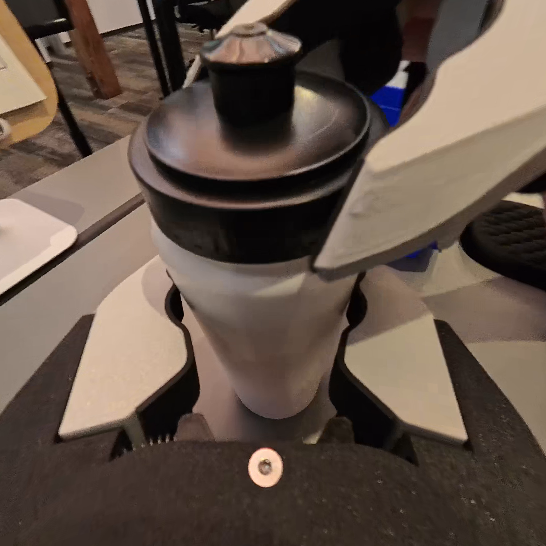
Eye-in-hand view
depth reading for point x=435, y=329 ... 8.6 cm
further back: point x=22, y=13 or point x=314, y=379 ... Point x=22, y=13
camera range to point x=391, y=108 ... 36.5 cm
